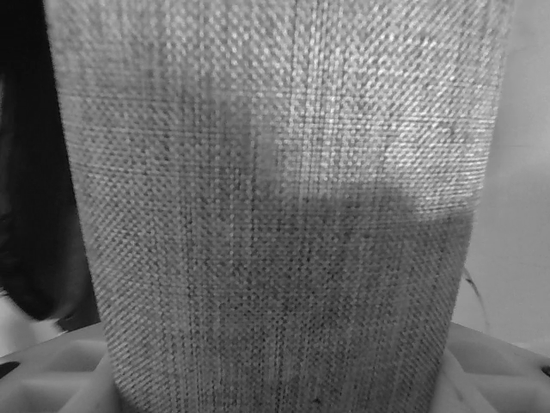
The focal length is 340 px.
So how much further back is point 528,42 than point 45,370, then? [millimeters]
73 mm
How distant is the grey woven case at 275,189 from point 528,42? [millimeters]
147 mm
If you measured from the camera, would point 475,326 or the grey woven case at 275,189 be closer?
the grey woven case at 275,189
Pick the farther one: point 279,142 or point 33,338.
point 33,338
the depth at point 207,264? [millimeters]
53 mm
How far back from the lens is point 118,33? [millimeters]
46 mm
